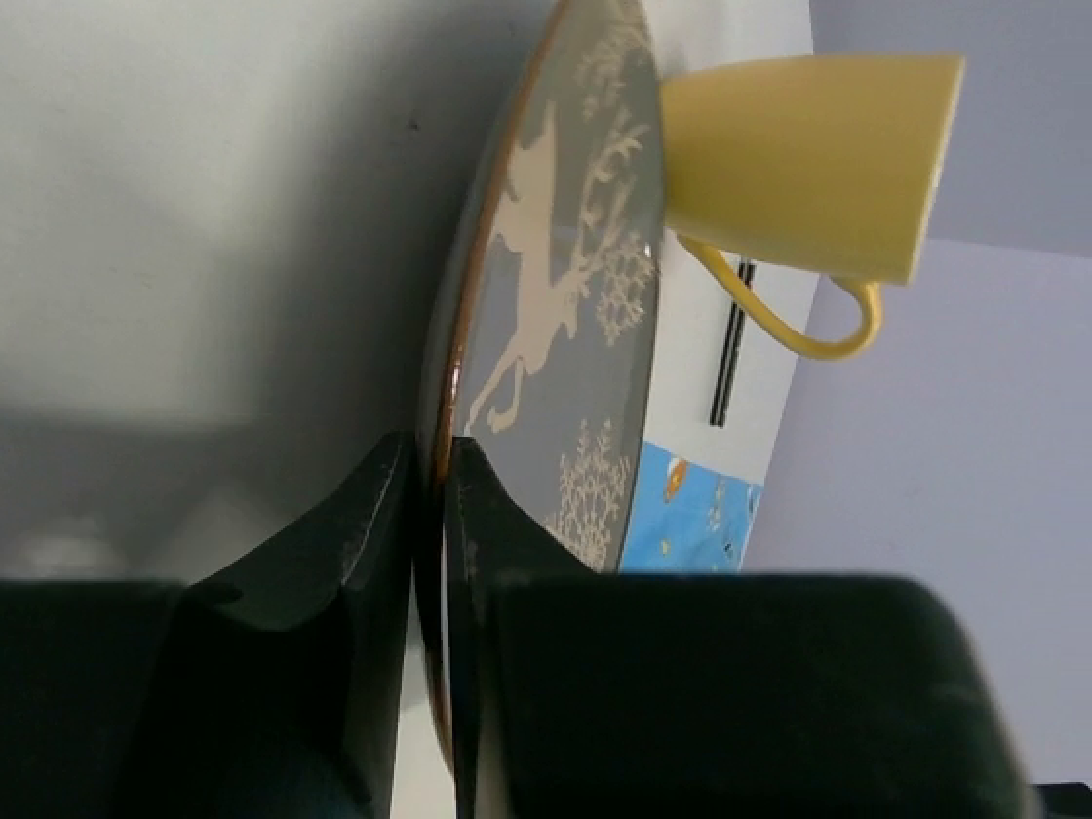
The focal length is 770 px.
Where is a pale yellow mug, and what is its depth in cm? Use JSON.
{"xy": [804, 156], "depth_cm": 25.5}
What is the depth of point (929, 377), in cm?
87.2
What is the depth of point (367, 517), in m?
0.100
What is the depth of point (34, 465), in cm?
11.1
